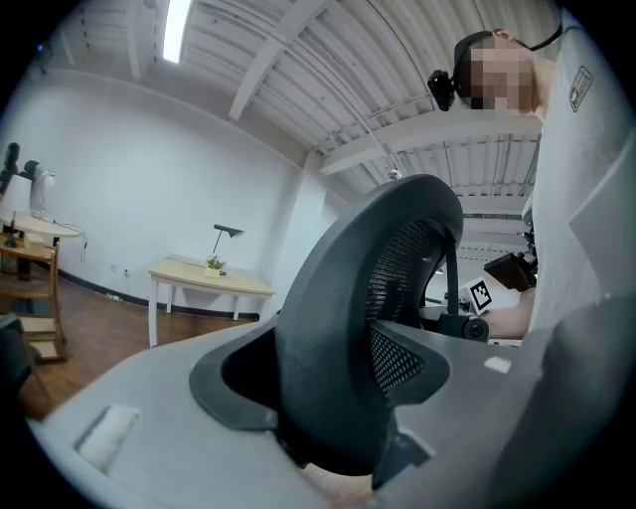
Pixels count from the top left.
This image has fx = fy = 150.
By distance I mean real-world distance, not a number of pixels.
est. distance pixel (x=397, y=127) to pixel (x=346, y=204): 1.87 meters
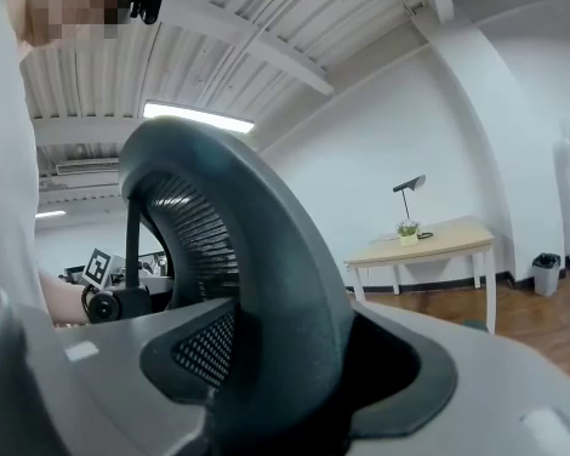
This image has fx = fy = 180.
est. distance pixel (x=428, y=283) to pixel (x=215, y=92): 3.04 meters
